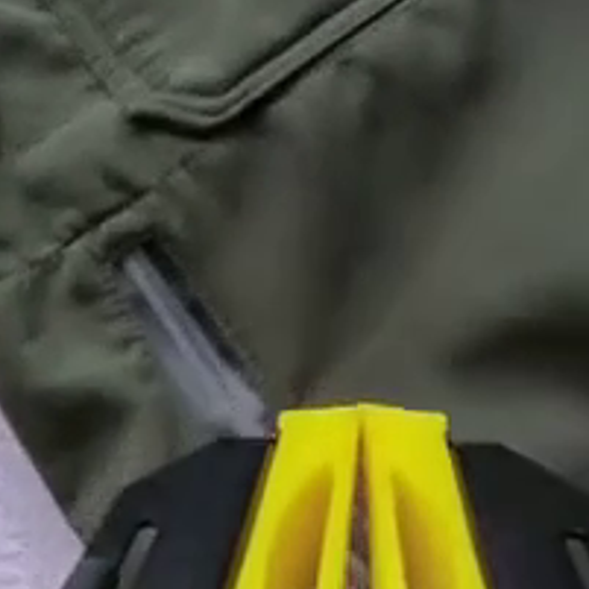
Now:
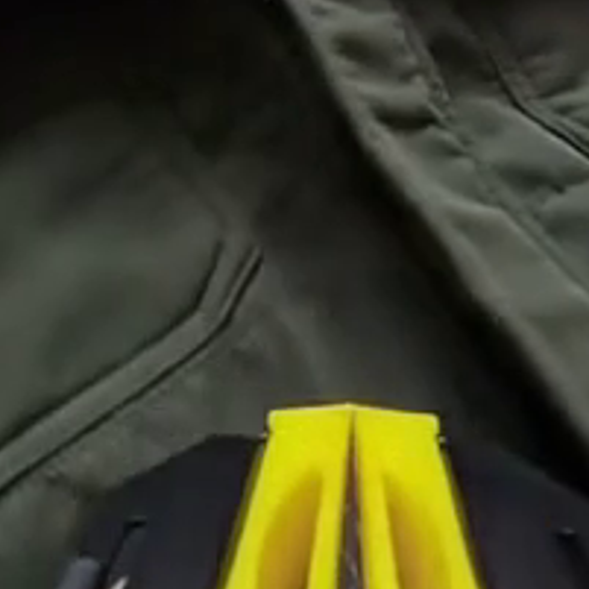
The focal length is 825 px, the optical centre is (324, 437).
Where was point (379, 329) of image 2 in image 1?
out of view
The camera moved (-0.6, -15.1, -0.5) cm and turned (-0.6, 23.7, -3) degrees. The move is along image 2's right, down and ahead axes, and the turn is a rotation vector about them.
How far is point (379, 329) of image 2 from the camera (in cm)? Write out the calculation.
In image 1: out of view, so can't triangulate
Depth by eye ≈ 27.6 cm
